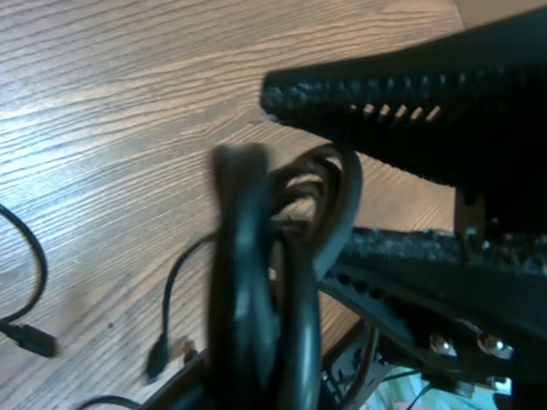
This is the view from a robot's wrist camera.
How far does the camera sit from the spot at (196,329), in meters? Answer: About 0.387m from the camera.
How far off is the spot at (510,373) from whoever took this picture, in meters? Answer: Depth: 0.089m.
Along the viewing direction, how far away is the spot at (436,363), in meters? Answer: The spot at (436,363) sits about 0.111m away.
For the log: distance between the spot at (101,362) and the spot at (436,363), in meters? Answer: ~0.306m
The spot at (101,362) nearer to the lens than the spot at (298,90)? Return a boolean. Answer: false
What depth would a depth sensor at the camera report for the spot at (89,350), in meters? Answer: The depth is 0.330m.
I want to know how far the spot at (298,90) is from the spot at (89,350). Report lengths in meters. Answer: Close to 0.313m.
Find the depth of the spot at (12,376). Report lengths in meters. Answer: It's about 0.297m away.
